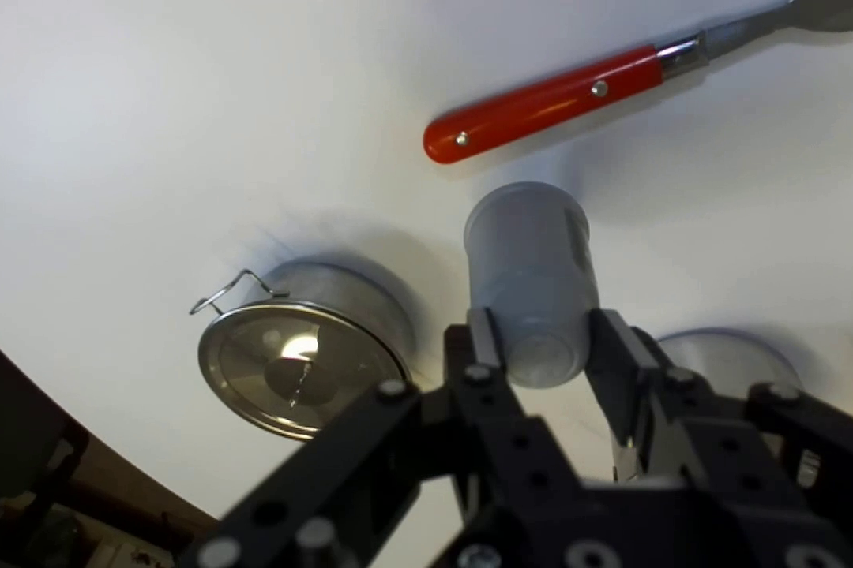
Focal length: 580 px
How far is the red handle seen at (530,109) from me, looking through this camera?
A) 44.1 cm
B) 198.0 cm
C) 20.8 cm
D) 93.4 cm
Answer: C
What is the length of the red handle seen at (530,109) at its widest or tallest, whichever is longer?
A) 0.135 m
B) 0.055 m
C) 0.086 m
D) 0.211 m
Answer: C
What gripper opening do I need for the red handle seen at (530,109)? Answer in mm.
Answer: 16 mm.
